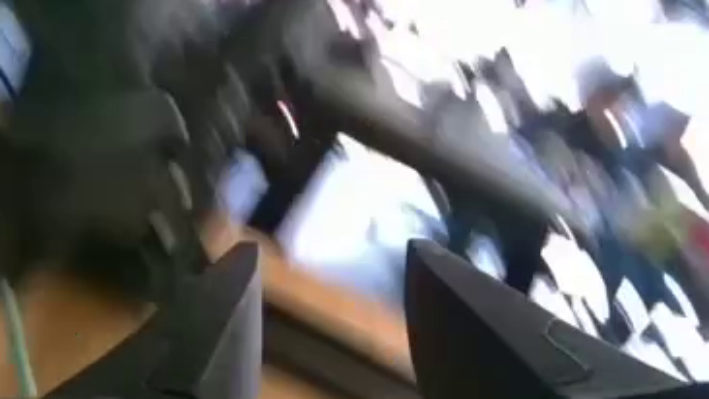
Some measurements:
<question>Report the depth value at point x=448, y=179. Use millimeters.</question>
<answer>811 millimeters</answer>
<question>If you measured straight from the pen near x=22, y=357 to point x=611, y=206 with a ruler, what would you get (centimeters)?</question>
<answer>227.8 centimeters</answer>
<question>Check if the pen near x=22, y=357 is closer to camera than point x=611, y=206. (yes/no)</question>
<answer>yes</answer>
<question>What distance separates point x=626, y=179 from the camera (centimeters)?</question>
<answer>236.4 centimeters</answer>
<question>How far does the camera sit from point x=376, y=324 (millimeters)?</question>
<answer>642 millimeters</answer>
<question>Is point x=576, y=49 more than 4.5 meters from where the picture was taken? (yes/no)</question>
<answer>no</answer>
